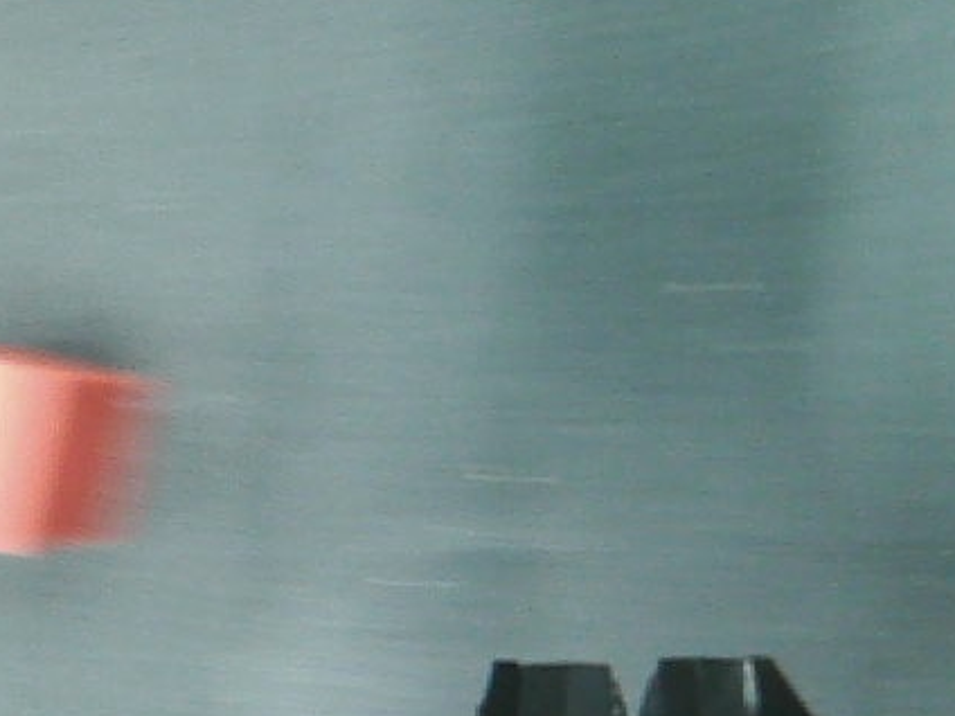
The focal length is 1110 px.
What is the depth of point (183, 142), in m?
0.234
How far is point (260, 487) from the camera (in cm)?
22.8
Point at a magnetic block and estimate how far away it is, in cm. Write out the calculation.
Location: (23, 444)
Edge pixels: (0, 550), (30, 352)
Span in pixels = sqrt((30 - 0)^2 + (550 - 352)^2) = 200 px
Real span ≈ 3.8 cm
Depth = focal length * real span / span in pixels = 1110 * 3.8 / 200 = 21.1 cm
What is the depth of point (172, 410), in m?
0.231
